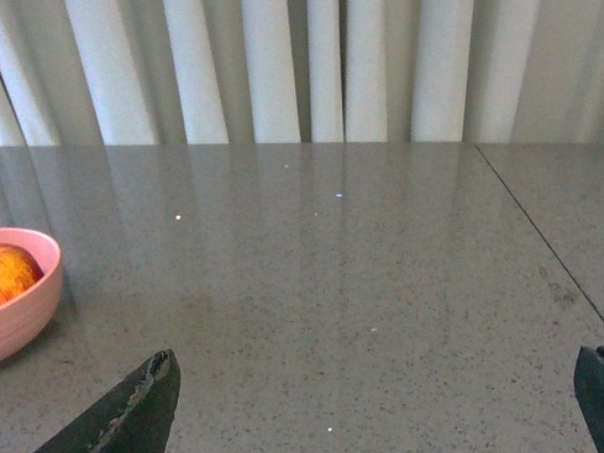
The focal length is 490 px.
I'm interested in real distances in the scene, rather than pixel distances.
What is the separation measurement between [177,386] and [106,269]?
363 millimetres

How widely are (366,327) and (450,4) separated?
45.8 cm

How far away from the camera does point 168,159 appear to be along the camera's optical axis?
26.40 inches

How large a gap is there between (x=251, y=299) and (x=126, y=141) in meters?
0.448

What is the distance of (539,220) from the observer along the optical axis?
48.4 centimetres

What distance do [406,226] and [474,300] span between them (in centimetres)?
12.9

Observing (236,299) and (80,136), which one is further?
(80,136)

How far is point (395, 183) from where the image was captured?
0.577 m

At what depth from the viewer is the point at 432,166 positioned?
0.623 metres

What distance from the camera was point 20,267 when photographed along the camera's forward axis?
0.341 m

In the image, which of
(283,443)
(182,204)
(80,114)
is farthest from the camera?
(80,114)

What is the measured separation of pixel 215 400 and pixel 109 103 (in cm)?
53.7

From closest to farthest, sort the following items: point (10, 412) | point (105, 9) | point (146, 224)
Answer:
1. point (10, 412)
2. point (146, 224)
3. point (105, 9)

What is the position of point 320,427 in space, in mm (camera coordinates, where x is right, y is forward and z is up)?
(10, 273, -114)

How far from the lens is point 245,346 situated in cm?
33.7

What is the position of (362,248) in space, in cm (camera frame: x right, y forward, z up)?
(5.5, 44.8, -2.1)

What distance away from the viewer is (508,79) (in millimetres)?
666

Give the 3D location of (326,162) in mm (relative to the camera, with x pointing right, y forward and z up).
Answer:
(32, 642, 83)

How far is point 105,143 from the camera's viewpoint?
2.420 ft

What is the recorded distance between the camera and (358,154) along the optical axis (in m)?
0.659

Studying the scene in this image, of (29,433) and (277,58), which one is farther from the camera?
(277,58)

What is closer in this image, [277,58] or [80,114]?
[277,58]

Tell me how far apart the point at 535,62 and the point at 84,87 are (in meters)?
0.629
